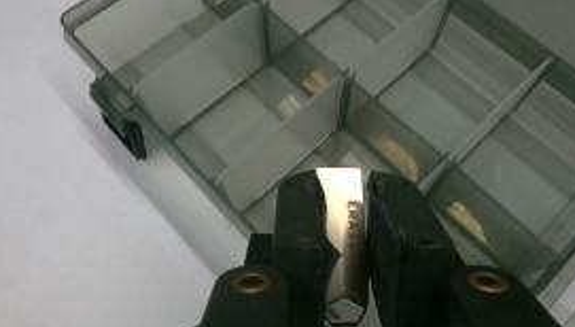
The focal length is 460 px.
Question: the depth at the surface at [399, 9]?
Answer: The camera is 9.3 inches from the surface at [399, 9].

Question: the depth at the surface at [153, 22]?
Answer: The camera is 8.6 inches from the surface at [153, 22].

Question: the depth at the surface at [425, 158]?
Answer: The camera is 6.6 inches from the surface at [425, 158].

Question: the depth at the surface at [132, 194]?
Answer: The camera is 7.8 inches from the surface at [132, 194].

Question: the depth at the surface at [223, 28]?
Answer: The camera is 7.2 inches from the surface at [223, 28].

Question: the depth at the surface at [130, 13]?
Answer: The camera is 8.0 inches from the surface at [130, 13].

